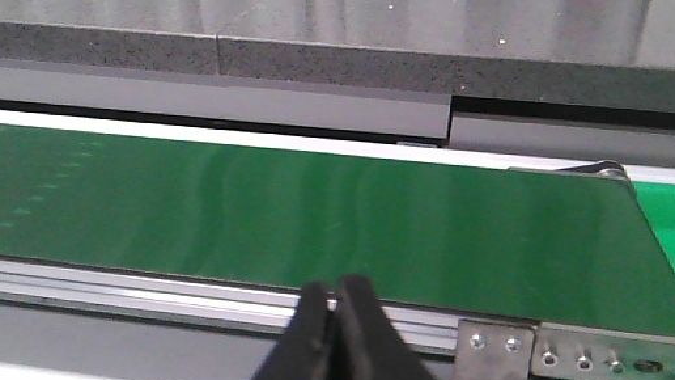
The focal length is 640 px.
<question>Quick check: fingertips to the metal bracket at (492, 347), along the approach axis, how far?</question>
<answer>around 15 cm</answer>
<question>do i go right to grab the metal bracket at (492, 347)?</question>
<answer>yes</answer>
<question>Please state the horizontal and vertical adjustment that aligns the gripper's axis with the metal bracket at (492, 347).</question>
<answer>7 cm to the right, 12 cm down</answer>
